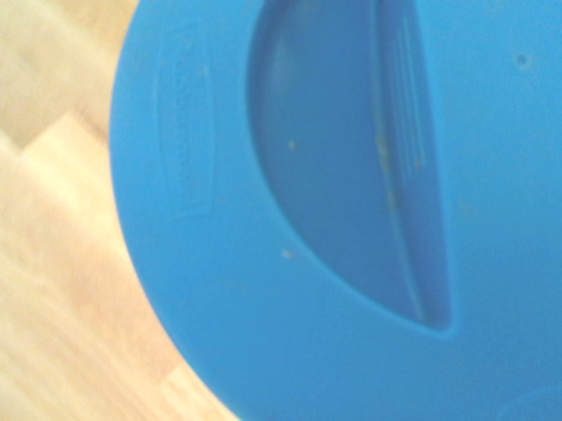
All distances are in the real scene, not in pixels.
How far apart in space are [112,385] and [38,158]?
0.18 meters

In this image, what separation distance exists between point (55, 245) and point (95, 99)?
114mm

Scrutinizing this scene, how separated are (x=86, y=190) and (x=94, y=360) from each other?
12.5cm

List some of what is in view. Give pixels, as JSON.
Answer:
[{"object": "blue lid", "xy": [351, 220]}]

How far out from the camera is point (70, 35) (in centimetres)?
41.2

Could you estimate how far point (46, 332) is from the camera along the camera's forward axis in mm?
394

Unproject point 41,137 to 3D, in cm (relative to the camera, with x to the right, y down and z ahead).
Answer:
(-18.1, -5.2, 40.4)

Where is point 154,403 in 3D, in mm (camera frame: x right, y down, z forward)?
(-93, 145, 393)

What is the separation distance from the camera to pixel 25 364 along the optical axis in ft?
1.28

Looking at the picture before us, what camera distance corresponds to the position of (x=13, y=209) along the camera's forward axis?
399 millimetres

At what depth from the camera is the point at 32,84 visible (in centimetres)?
40.8

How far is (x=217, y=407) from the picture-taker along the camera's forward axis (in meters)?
0.39

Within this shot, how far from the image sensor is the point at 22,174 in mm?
402

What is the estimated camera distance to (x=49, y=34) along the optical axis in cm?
41.1

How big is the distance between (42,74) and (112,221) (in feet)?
0.41
